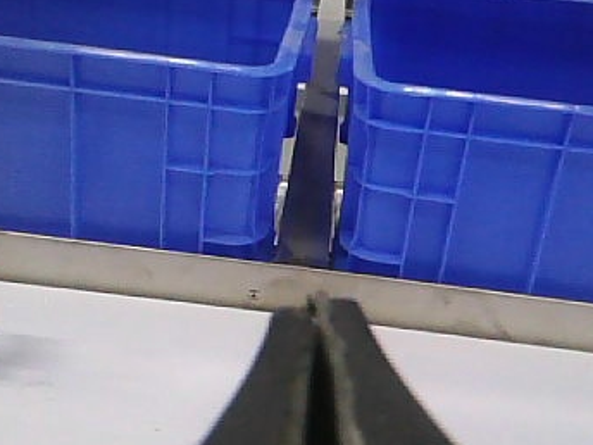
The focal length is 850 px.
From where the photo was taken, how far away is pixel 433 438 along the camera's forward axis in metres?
0.08

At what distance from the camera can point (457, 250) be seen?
602mm

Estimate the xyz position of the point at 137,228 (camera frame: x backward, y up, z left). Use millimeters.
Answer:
(-614, -4, 115)

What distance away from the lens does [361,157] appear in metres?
0.58

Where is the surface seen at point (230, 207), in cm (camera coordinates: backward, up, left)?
(-59.9, 1.0, 4.7)

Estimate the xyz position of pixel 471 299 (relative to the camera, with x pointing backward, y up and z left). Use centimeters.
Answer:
(-60.6, -5.3, -12.3)

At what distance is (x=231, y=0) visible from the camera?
32.40 inches

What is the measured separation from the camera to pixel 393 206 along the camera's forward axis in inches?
23.18

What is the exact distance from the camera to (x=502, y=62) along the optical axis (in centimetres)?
83.7

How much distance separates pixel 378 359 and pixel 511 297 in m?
0.53

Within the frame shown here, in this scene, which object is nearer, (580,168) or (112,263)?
(580,168)

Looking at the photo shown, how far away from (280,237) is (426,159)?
0.442ft

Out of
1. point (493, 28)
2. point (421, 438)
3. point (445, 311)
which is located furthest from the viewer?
point (493, 28)

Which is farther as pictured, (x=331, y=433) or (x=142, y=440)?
(x=142, y=440)

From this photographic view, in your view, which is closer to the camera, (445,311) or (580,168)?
(580,168)

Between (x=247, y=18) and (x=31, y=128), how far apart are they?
1.032 feet

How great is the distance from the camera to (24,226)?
2.039 feet

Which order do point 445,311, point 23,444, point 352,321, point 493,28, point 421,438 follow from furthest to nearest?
point 493,28 → point 445,311 → point 23,444 → point 352,321 → point 421,438

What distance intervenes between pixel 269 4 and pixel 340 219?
28.7cm

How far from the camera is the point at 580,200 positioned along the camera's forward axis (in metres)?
0.57

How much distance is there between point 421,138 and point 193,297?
0.20 m

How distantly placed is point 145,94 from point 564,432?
0.33 meters

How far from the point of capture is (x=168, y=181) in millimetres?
591
